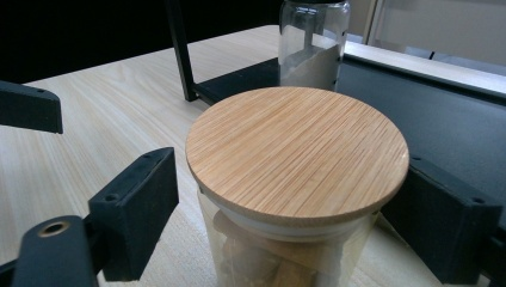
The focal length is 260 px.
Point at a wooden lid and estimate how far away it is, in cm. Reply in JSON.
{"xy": [297, 158], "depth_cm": 7.3}
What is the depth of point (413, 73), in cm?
29.4
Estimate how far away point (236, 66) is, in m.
0.363
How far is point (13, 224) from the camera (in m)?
0.153
